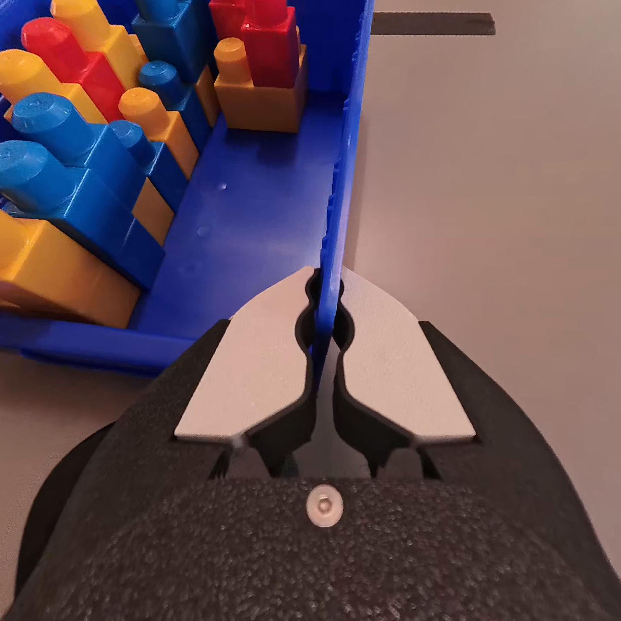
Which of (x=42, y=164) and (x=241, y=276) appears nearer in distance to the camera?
(x=42, y=164)

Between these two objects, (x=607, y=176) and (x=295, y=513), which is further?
(x=607, y=176)

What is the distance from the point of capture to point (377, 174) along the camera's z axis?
0.795 ft

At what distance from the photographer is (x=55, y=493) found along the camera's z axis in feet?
0.517

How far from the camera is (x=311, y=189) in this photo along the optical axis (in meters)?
0.239

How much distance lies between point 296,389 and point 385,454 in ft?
0.081

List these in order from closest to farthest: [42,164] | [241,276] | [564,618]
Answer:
[564,618] < [42,164] < [241,276]

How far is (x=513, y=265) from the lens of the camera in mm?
206

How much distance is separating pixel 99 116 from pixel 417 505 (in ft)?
0.808

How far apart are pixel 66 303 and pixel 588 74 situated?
0.479 m

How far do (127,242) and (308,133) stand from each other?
17.5 centimetres

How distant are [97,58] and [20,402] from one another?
0.679ft

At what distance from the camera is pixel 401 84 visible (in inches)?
11.13

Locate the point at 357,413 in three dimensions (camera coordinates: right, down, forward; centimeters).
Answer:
(1.1, 2.3, 7.0)

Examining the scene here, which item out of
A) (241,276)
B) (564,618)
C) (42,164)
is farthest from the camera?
(241,276)

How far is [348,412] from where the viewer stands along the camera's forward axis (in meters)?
0.072

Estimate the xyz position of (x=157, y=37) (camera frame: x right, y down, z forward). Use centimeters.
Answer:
(-10.4, -18.8, 20.5)

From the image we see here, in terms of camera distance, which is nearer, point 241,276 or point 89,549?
point 89,549

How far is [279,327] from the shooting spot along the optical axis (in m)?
0.093

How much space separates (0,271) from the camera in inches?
5.25

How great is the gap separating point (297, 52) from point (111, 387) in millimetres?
268

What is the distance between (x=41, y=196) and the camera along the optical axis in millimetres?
137

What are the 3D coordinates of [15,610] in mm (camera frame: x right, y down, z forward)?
(-40, 41, 48)
